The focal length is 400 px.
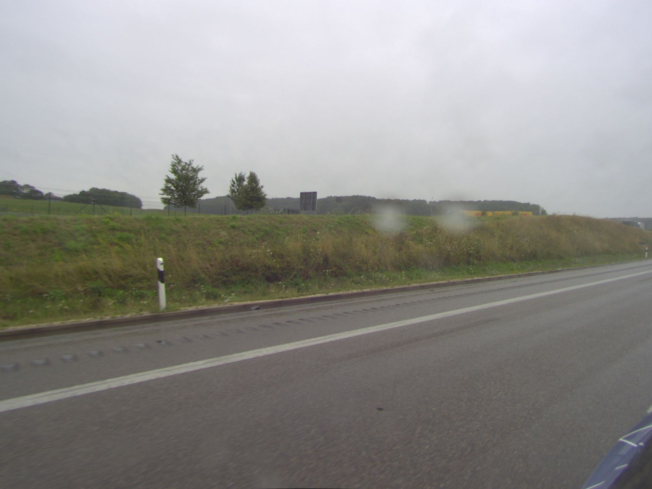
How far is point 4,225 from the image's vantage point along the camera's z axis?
1007 cm

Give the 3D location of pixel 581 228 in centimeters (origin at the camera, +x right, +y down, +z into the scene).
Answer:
(2806, -167, 4584)

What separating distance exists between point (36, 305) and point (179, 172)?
2801cm

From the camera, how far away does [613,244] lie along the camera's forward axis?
43.5 metres

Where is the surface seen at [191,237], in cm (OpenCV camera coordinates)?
(-447, -23, 1321)

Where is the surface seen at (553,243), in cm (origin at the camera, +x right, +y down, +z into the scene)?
(1841, -11, 3379)

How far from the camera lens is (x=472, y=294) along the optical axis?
11573 millimetres

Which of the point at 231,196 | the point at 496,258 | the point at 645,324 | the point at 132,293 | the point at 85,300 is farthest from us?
the point at 231,196

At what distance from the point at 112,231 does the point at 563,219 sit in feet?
150

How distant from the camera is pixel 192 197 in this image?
116 feet

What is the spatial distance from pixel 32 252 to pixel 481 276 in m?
15.6

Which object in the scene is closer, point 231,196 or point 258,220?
point 258,220

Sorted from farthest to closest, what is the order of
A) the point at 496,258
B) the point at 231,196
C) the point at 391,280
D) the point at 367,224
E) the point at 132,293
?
the point at 231,196 > the point at 496,258 > the point at 367,224 > the point at 391,280 > the point at 132,293

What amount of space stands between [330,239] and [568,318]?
9.85 meters

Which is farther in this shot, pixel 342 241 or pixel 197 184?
pixel 197 184

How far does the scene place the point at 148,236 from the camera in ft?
40.3

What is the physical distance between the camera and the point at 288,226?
16.7 m

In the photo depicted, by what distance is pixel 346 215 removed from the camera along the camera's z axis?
20633 mm

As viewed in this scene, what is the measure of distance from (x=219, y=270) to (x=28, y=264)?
15.5 ft

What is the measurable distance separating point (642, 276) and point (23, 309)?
23.0 metres

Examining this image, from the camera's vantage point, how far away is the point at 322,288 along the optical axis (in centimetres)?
1357

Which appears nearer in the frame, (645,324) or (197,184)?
(645,324)

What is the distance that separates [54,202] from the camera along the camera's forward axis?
74.8 ft
